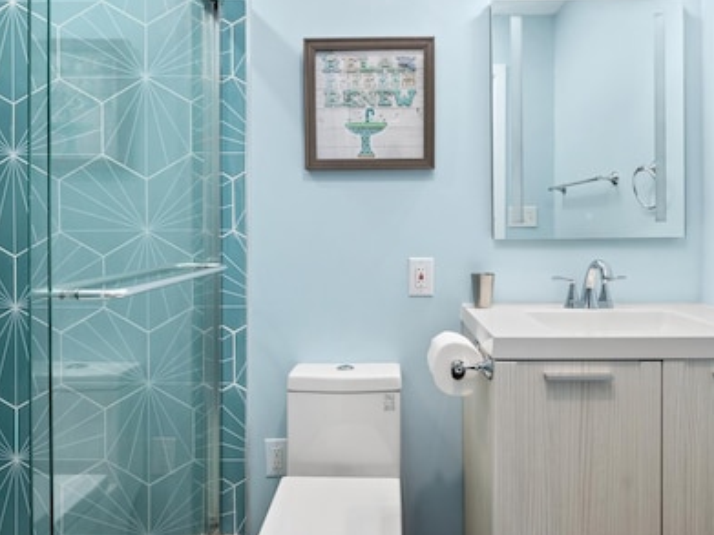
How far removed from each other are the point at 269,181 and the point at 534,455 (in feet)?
3.81

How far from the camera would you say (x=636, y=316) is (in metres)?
1.61

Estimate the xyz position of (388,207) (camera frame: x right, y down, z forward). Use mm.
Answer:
(108, -203, 1799)

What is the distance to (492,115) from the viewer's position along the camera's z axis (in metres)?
1.75

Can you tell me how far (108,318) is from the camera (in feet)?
3.66

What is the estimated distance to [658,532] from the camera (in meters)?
1.20

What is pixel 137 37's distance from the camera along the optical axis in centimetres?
124

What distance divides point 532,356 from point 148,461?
0.92 meters

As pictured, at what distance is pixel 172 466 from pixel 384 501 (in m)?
0.56

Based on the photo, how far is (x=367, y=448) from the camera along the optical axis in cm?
164

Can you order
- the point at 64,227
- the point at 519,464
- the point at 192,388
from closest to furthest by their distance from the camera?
the point at 64,227 < the point at 519,464 < the point at 192,388

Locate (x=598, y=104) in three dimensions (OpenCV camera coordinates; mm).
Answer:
(798, -537, 1730)

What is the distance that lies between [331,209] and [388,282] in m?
0.31

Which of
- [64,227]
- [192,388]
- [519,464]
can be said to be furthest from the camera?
[192,388]

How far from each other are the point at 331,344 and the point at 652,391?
0.98 meters

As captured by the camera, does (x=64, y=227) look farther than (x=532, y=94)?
No

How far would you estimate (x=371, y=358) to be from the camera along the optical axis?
1821 millimetres

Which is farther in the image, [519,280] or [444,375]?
[519,280]

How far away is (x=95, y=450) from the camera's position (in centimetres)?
109

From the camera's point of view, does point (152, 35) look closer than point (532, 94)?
Yes

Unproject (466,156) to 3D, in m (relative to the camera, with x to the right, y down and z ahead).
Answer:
(0.37, -0.37, 1.77)

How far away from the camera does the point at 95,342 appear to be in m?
1.07

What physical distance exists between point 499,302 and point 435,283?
0.22 meters
